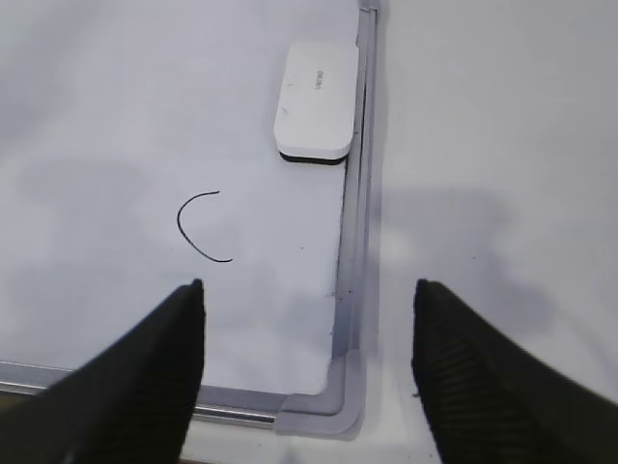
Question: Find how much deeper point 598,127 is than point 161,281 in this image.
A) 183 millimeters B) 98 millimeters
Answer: B

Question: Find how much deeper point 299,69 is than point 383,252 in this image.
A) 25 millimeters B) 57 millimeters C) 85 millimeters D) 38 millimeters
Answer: B

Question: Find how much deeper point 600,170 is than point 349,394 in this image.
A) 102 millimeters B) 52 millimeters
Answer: A

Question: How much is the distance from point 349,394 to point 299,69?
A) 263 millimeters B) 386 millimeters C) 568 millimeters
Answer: A

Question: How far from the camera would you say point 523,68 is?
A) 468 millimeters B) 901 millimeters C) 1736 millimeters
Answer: A

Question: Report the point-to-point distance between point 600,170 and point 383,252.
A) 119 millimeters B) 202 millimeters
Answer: B

